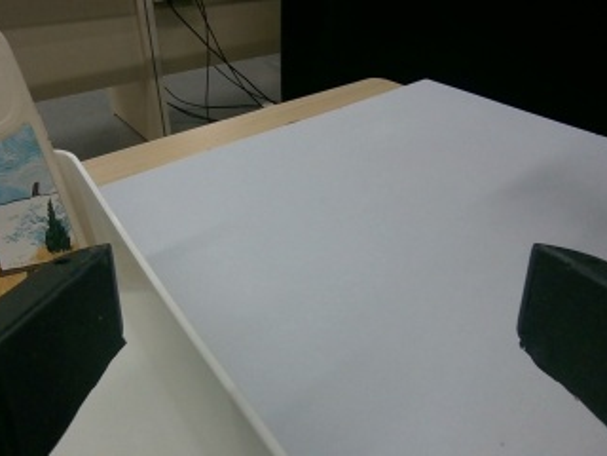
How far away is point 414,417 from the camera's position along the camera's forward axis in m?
0.220

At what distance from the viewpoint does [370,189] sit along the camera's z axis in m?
0.400

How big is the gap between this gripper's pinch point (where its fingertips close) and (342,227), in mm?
238

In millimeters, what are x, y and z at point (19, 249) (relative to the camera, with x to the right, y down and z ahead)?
(-158, 12, 221)

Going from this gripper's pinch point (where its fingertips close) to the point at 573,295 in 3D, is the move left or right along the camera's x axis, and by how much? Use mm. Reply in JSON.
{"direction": "right", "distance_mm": 46}

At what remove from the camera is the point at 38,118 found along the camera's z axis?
8.43 inches

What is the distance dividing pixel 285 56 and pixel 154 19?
51.2 cm

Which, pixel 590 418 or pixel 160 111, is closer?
pixel 590 418

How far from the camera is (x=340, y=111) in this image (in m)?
0.546

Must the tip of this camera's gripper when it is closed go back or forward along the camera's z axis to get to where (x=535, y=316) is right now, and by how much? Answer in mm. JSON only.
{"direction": "back", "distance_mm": 25}

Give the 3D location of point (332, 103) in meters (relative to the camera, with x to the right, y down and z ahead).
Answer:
(0.043, -0.185, 0.615)

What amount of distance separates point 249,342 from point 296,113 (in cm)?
41.0

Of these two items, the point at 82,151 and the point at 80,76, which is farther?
the point at 82,151

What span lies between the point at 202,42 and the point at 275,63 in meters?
1.116

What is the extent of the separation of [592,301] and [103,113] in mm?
2379

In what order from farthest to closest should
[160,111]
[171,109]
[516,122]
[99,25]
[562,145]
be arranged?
[171,109] > [160,111] > [99,25] > [516,122] > [562,145]

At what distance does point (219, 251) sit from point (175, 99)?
204.6cm

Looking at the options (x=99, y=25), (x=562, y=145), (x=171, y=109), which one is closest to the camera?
(x=562, y=145)

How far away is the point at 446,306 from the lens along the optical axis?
28.4cm

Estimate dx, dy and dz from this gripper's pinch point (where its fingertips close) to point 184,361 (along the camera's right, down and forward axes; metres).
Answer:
(-0.051, 0.045, 0.045)

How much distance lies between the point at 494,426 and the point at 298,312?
12.6 centimetres

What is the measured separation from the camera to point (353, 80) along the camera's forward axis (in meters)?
1.497

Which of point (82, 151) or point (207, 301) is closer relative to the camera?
point (207, 301)

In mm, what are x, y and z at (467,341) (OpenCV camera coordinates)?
(103, 71, 262)

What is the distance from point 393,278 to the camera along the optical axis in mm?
303

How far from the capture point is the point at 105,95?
226.0 centimetres

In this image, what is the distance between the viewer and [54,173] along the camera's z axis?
0.224m
